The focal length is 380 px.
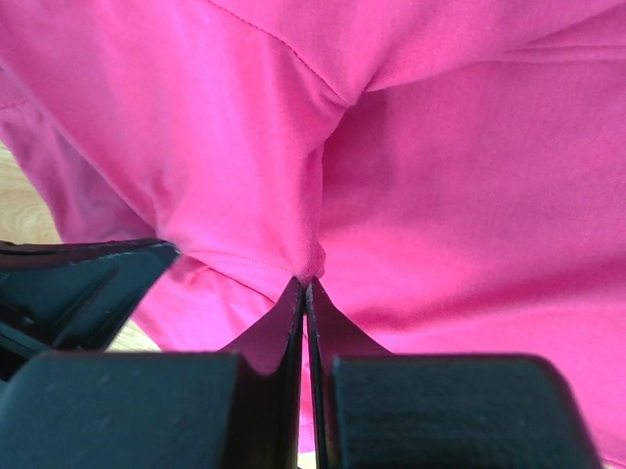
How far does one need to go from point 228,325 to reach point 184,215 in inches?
3.56

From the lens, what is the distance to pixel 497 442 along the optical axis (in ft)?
0.097

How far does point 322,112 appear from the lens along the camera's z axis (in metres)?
0.139

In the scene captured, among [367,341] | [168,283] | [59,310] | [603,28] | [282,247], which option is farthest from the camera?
[168,283]

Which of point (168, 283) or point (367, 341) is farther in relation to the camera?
point (168, 283)

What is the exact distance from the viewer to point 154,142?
0.195 meters

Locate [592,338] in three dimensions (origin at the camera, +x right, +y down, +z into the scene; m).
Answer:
(0.117, 0.044, 0.155)

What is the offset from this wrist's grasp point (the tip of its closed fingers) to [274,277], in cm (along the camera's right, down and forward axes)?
(-1.8, 0.5, 6.2)

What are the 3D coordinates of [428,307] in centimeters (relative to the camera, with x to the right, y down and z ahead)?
(5.7, 3.5, 17.9)

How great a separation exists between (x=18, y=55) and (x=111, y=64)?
0.173ft

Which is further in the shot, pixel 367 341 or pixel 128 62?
pixel 128 62

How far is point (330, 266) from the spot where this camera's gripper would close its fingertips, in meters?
0.046

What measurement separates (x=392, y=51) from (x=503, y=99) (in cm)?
4.1

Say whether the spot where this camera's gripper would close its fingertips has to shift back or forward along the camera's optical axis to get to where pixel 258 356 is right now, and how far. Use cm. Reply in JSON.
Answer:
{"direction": "back", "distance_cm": 7.6}

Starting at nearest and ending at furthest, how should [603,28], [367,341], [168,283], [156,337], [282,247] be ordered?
[367,341] → [603,28] → [282,247] → [168,283] → [156,337]

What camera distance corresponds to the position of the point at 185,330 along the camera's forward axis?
284mm

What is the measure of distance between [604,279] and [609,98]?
0.065 metres

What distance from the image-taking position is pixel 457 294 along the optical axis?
0.170m

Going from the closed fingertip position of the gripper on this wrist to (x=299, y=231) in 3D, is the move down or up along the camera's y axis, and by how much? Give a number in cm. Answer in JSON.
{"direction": "up", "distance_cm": 2.1}

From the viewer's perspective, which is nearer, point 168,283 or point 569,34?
point 569,34

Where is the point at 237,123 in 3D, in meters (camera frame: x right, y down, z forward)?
(-0.029, -0.045, 0.156)

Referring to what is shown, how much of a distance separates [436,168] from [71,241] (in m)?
0.249

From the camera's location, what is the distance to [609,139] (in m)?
0.119

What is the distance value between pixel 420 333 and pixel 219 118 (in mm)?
137

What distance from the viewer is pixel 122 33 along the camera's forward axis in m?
0.170

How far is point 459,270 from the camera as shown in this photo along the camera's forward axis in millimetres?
165

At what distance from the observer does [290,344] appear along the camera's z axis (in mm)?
82
